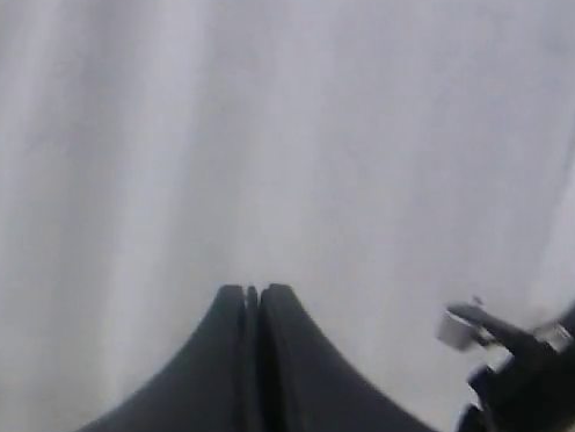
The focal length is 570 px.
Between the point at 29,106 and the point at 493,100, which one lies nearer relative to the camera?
the point at 29,106

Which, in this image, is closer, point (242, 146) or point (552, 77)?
point (242, 146)

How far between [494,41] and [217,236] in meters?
0.432

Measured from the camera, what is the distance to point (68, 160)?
544 mm

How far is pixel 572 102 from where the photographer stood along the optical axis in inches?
32.47

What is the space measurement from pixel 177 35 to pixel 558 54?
1.731ft

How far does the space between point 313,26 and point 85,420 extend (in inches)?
19.51

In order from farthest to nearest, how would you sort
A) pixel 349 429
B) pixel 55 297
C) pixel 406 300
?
1. pixel 406 300
2. pixel 55 297
3. pixel 349 429

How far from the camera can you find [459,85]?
0.734 metres

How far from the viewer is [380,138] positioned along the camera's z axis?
70.4 centimetres

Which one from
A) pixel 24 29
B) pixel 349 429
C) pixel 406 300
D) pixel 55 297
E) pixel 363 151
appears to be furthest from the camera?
pixel 406 300

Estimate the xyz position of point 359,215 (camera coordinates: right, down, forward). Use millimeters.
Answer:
(91, -1, 721)

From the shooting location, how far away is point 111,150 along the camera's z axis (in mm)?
560

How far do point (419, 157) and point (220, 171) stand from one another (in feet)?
0.884

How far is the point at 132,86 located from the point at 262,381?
0.500 meters

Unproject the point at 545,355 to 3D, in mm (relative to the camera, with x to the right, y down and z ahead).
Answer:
(174, 94, 401)

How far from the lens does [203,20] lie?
0.571 m

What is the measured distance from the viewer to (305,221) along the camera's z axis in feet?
2.255

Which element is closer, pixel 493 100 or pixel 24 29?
pixel 24 29

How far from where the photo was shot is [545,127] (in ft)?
2.678

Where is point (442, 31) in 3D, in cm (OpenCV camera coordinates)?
(18.8, -22.4, 70.1)

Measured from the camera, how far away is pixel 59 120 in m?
0.533

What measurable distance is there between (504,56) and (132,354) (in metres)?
0.588
